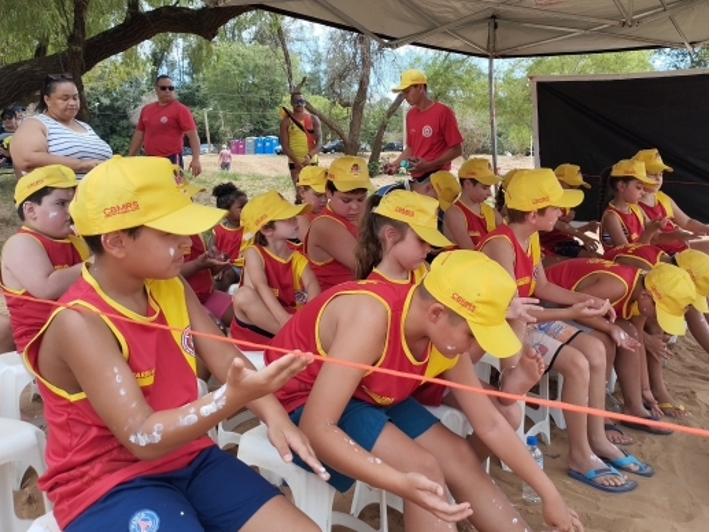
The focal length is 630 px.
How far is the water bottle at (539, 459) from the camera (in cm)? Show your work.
Edge pixels: (535, 435), (530, 502)
True size: about 29.6 cm
Size in the image = sqrt((535 - 530)^2 + (502 - 435)^2) = 67 px
Distance = focal length * true size / size in the image = 630 * 29.6 / 67 = 278.3 cm
